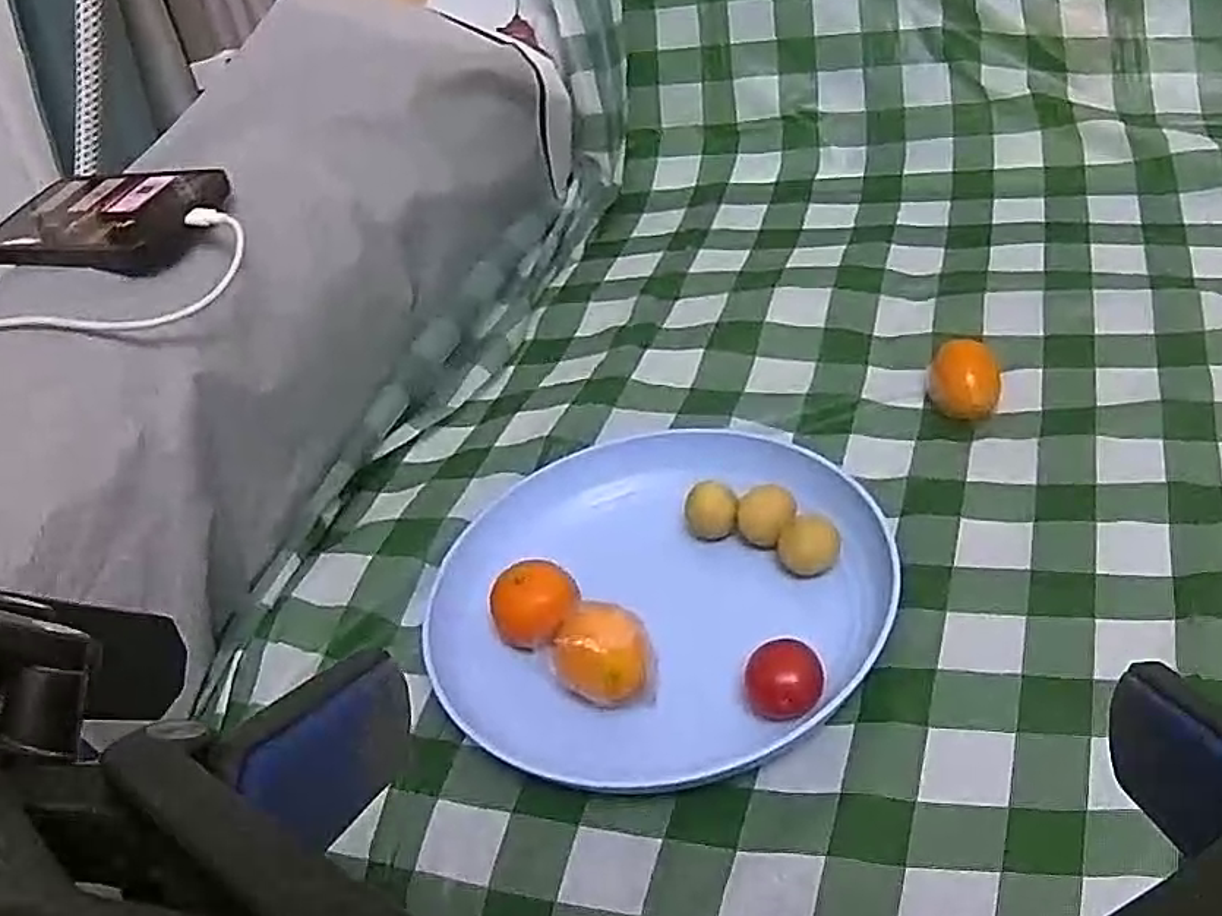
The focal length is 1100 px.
- Shove the yellow fruit near column 807, row 547 away from the orange near column 530, row 600: does it go left or right in this picture?
- Right
- When the wrist drifts right in the image from above the orange near column 530, row 600, is it going toward or away from the yellow fruit near column 807, row 547?
- Toward
